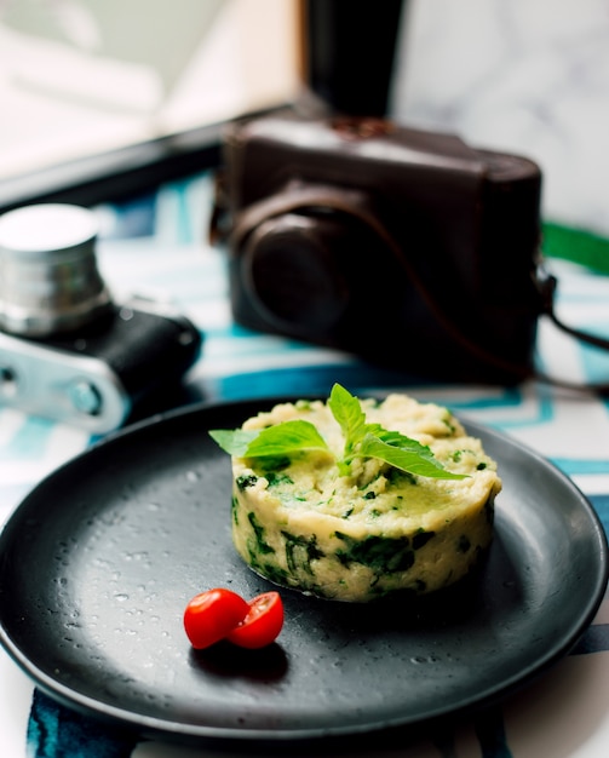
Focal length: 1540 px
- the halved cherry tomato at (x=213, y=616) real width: 21 mm
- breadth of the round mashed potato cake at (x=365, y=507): 89 mm
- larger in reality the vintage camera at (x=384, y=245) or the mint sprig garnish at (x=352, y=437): the vintage camera
